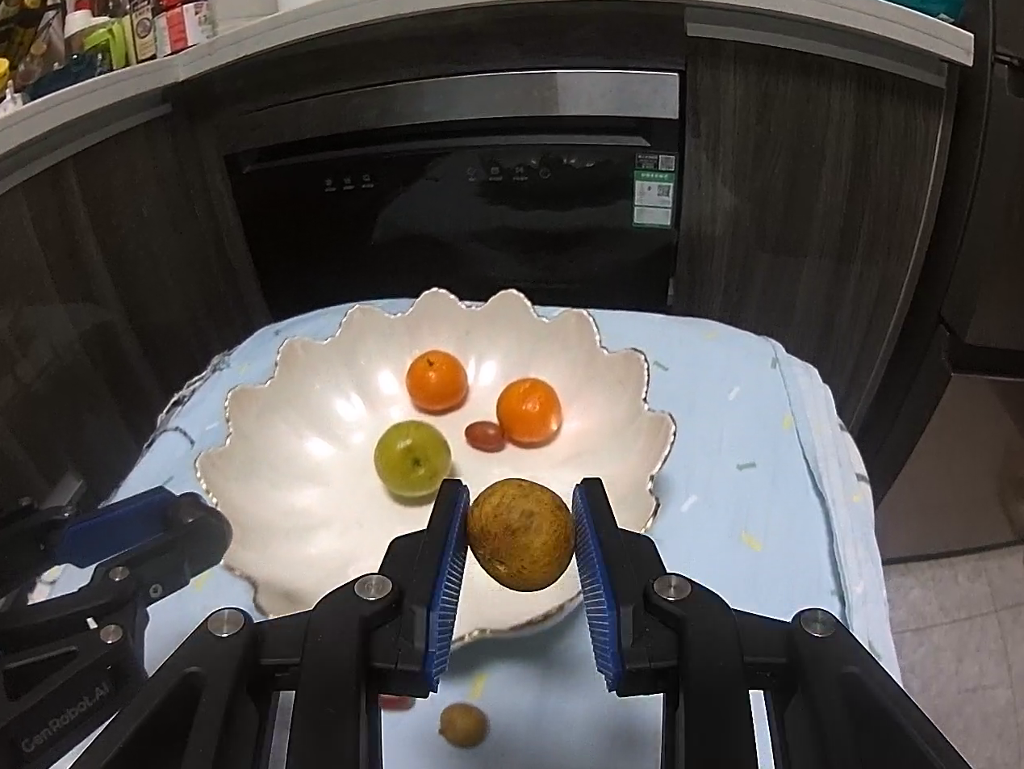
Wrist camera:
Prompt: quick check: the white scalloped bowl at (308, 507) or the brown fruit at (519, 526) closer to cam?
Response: The brown fruit

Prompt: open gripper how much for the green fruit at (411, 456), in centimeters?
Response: Roughly 4.7 cm

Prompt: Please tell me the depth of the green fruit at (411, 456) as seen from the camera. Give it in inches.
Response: Roughly 11.2 in

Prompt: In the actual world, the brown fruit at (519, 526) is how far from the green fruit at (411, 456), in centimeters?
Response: Roughly 19.2 cm

